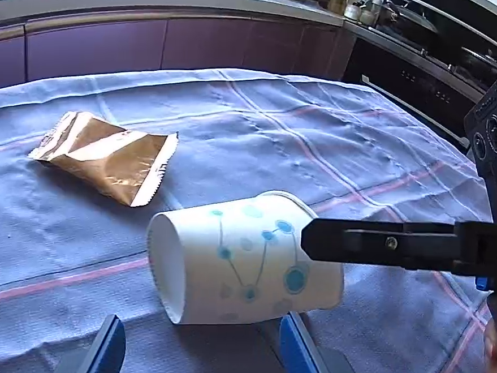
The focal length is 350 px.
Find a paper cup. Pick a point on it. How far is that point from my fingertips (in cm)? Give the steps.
Where the fingertips would meet: pixel (201, 322), depth ≈ 13.1 cm
Paper cup: pixel (224, 262), depth ≈ 15.1 cm
Forward = object depth − fingertip depth = 15.1 − 13.1 = 2.0 cm
Right of the fingertips ≈ 1.0 cm
Down from the fingertips ≈ -2.1 cm
Total distance = √(forward² + right² + down²) = √(2.0² + 1.0² + (-2.1)²) = 3.1 cm
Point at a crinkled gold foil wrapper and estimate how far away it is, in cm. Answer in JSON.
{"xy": [124, 163], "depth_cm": 24.2}
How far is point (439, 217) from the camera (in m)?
0.307
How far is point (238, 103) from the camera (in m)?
0.387
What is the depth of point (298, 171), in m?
0.307
